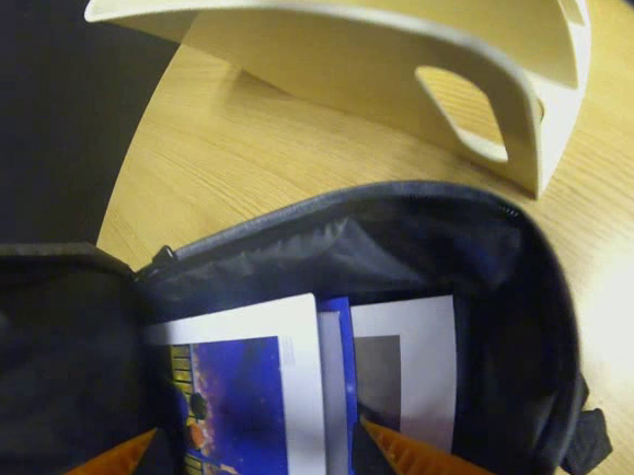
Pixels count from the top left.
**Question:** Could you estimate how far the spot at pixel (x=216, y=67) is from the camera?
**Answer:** The camera is 0.347 m from the spot at pixel (x=216, y=67).

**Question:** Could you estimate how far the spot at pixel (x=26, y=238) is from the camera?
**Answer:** The camera is 0.366 m from the spot at pixel (x=26, y=238).

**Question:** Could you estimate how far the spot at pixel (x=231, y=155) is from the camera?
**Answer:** The camera is 0.302 m from the spot at pixel (x=231, y=155).

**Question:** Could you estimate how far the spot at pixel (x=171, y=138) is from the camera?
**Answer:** The camera is 0.372 m from the spot at pixel (x=171, y=138).

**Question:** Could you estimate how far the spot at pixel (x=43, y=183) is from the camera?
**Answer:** The camera is 0.378 m from the spot at pixel (x=43, y=183).

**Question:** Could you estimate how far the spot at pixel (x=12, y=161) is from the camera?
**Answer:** The camera is 0.330 m from the spot at pixel (x=12, y=161).

